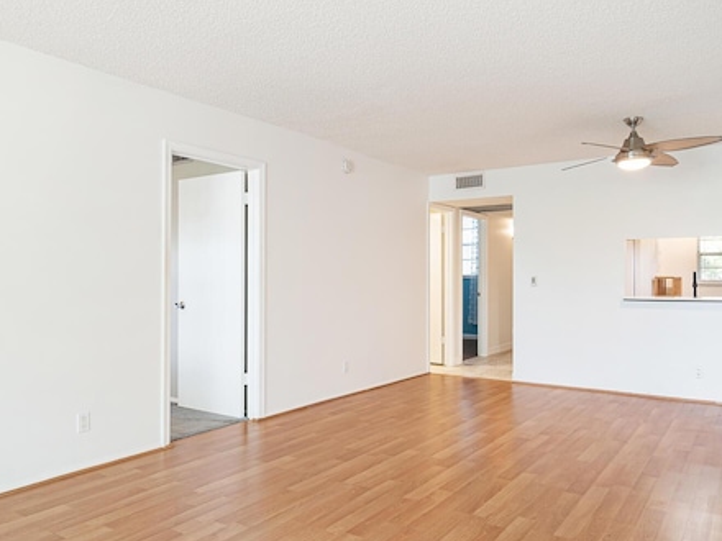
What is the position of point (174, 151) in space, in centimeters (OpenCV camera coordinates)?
(-136, -87, 428)

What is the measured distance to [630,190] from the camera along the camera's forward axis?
5.87 m

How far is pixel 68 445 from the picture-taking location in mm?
3600

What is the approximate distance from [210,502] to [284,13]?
259cm

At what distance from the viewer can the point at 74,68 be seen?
3660mm

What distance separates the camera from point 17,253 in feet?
11.1

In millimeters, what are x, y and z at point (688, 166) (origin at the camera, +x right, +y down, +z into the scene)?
(3291, -1046, 5550)

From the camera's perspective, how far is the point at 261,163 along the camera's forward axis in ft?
16.2

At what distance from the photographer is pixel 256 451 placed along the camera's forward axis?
4.05 m

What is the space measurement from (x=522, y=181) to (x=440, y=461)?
3.89m

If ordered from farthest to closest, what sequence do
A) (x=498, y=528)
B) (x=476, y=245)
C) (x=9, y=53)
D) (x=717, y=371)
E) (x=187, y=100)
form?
(x=476, y=245), (x=717, y=371), (x=187, y=100), (x=9, y=53), (x=498, y=528)

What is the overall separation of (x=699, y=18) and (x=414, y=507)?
2921mm

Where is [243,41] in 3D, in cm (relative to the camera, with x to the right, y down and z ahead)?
(-66, -129, 326)

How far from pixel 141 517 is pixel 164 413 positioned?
125cm

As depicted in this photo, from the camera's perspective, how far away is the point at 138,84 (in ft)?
13.1

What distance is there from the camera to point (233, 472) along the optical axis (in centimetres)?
361

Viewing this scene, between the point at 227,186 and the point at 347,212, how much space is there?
1345 mm

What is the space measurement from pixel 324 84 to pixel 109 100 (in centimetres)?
141

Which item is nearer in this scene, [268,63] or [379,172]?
[268,63]

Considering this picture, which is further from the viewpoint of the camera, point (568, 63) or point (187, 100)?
point (187, 100)

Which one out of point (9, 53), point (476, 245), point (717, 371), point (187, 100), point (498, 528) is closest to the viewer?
point (498, 528)

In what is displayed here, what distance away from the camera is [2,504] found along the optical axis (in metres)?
3.18

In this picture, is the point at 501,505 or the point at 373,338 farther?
the point at 373,338
